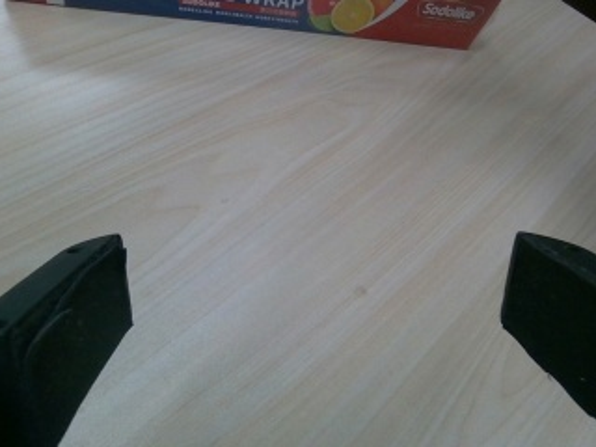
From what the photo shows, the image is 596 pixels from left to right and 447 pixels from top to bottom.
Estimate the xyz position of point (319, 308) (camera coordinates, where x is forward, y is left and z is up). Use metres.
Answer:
(0.197, -0.010, -0.041)

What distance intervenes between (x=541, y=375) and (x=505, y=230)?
0.083 m

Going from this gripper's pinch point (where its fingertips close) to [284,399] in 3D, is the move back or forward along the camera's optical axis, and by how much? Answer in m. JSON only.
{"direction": "forward", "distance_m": 0.059}

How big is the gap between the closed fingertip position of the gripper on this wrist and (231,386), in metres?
0.089

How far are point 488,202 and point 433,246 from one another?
0.057 m

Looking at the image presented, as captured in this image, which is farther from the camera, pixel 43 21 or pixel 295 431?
pixel 43 21

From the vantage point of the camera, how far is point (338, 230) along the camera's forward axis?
8.69 inches

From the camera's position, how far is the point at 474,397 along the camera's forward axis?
19.3 cm

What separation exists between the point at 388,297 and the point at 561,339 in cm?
12.9

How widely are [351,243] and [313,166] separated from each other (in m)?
0.052

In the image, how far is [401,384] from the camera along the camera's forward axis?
18.8 cm

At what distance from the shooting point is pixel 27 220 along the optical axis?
18.3 cm

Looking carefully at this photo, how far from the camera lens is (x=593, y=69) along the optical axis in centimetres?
35.8

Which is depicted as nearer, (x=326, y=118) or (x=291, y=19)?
(x=326, y=118)

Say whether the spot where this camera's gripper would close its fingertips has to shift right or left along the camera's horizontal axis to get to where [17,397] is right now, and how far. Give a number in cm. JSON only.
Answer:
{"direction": "left", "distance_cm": 4.3}

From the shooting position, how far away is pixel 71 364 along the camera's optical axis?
67 mm

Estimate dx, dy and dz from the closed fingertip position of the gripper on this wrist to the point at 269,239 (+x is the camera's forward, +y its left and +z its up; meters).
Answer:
(0.095, 0.018, -0.001)

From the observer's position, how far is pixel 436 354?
0.654 feet

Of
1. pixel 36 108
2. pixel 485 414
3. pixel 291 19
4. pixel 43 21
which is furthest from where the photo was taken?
pixel 291 19

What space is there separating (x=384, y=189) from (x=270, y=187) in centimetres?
6.8

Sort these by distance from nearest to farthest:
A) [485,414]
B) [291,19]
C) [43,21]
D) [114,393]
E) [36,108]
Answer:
[114,393]
[485,414]
[36,108]
[43,21]
[291,19]

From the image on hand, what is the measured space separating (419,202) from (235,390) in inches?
5.85

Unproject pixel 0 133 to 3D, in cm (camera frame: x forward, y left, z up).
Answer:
(20.1, 15.5, 4.7)

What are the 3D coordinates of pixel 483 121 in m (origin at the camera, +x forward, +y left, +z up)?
(0.294, -0.131, 0.072)

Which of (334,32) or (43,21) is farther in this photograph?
(334,32)

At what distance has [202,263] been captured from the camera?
0.193 metres

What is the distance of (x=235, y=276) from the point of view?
0.194m
